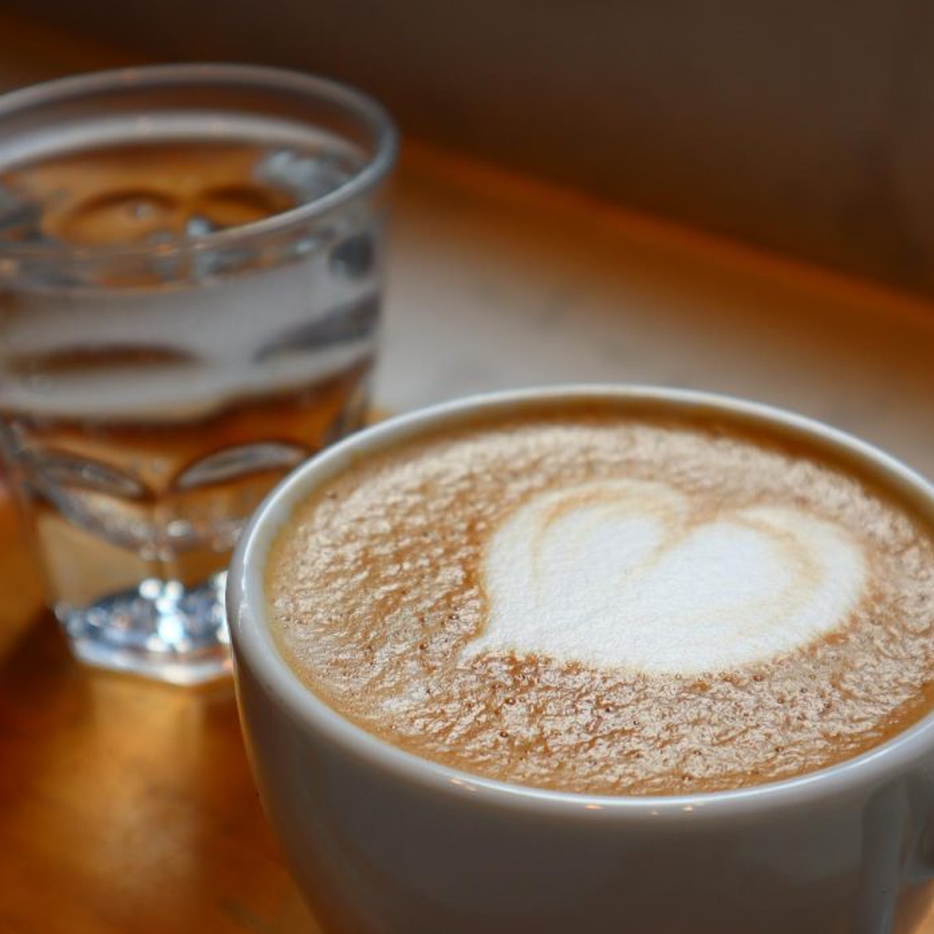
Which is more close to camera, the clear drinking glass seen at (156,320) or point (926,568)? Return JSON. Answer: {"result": "point (926,568)"}
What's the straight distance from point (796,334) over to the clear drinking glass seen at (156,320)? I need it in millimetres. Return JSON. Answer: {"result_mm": 183}
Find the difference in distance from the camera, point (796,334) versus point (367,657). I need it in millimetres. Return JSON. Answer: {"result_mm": 199}
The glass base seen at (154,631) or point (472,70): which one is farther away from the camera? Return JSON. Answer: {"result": "point (472,70)"}
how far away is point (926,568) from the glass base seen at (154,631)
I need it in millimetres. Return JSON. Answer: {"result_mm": 137}
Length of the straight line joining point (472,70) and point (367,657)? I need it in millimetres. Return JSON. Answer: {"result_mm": 299}
